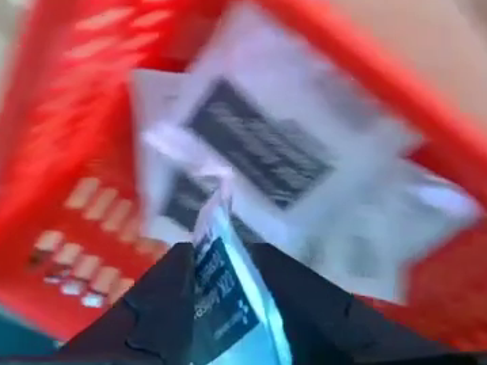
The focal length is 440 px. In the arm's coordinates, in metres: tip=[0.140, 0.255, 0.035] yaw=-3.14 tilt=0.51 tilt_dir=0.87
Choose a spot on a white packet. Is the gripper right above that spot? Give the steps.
White packet: at (239, 350)
Where the gripper would land: (228, 260)
Offset right in the picture ≈ 0.009 m
Offset up in the picture ≈ 0.006 m, ignoring height (the point only appears below the landing spot because of the viewpoint)
Picture right, in the arm's axes = (cos(yaw), sin(yaw)) = (cos(-3.14), sin(-3.14)) = (-1.000, -0.002)
Picture up, in the arm's axes = (-sin(yaw), cos(yaw)) = (0.002, -1.000)
Move = offset right × picture right + offset up × picture up = 0.009 × (-1.000, -0.002) + 0.006 × (0.002, -1.000) = (-0.009, -0.006) m
New position = tip + move = (0.140, 0.255) + (-0.009, -0.006) = (0.131, 0.249) m
Length of the move = √((-0.009)² + (-0.006)²) = 0.011 m
Lined up (within 0.02 m)? 0.011 < 0.02, so yes
